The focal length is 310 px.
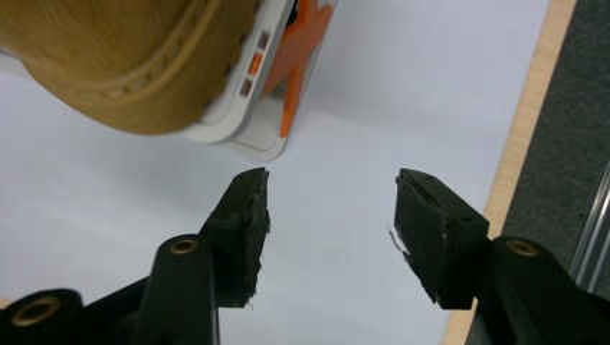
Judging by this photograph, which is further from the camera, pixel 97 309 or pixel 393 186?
pixel 393 186

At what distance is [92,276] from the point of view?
0.344 metres

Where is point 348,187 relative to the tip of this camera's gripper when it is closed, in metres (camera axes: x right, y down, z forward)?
(0.039, 0.007, 0.217)

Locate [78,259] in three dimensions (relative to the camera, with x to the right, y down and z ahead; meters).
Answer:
(-0.251, 0.096, 0.345)

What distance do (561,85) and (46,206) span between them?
1.238 m

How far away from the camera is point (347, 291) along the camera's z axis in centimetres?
32.9

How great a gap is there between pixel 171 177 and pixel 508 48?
382 millimetres

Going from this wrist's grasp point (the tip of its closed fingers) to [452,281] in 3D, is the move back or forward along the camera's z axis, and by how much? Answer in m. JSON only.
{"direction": "back", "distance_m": 0.037}

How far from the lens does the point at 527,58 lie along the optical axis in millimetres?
321

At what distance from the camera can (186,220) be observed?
1.112ft

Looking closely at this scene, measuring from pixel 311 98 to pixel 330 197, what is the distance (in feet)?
0.352

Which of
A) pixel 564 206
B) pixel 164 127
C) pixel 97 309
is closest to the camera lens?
pixel 97 309

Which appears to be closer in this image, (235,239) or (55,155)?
(235,239)

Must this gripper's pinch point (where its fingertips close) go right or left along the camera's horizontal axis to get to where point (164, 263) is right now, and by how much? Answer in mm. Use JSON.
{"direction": "left", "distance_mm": 38}

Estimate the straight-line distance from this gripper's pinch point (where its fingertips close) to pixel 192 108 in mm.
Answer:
85

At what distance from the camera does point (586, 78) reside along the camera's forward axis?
36.18 inches

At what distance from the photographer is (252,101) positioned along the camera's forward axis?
163 mm

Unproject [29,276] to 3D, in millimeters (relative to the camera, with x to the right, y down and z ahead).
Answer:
(-307, 116, 347)

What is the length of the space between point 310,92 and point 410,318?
10.26 inches

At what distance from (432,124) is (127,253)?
1.173 ft

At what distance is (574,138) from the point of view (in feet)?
3.012

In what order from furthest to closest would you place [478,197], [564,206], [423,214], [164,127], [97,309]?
[564,206] > [478,197] > [164,127] > [423,214] > [97,309]

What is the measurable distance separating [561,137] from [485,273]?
3.684 ft

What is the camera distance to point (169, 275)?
61 millimetres

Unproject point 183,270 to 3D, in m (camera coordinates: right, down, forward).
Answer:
(-0.024, 0.019, 0.062)

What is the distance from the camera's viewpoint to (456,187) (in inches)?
12.76

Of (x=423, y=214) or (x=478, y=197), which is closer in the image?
(x=423, y=214)
